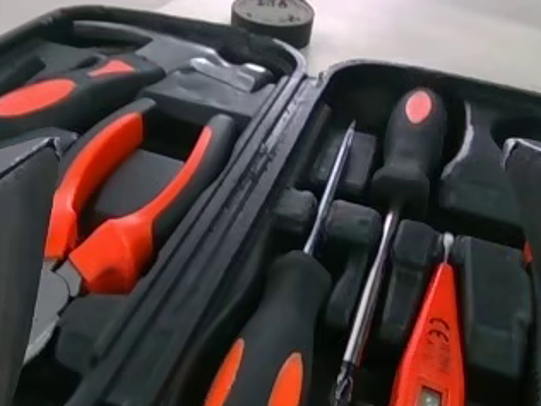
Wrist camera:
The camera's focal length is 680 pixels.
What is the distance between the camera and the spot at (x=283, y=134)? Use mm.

About 267 millimetres from the camera.

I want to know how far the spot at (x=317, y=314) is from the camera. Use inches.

I'd estimate 7.9 inches.

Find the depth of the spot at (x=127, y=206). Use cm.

Somewhere near 22.8 centimetres.

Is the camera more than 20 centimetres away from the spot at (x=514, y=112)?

Yes

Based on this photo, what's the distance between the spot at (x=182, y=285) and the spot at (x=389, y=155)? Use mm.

About 113 millimetres apart.

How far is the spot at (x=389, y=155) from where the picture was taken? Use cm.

27.0 centimetres or so.

